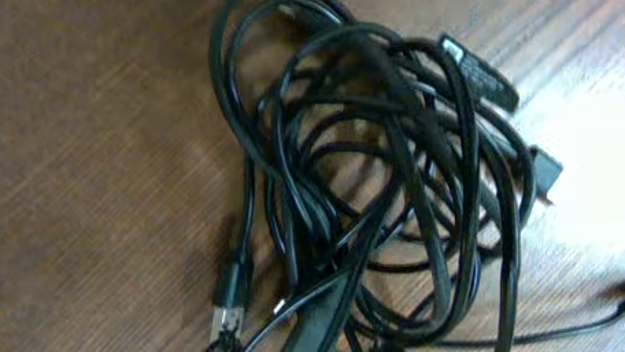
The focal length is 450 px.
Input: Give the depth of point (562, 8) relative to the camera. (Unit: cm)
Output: ~19.2 centimeters.
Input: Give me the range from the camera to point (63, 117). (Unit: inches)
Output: ~6.0 inches.
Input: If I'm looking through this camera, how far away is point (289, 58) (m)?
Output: ~0.168 meters.
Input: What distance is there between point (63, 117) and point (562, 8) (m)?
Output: ~0.202 meters.
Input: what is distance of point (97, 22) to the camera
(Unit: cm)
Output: ~15.5 centimeters.
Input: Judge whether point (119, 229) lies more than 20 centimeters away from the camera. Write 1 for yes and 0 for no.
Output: 0
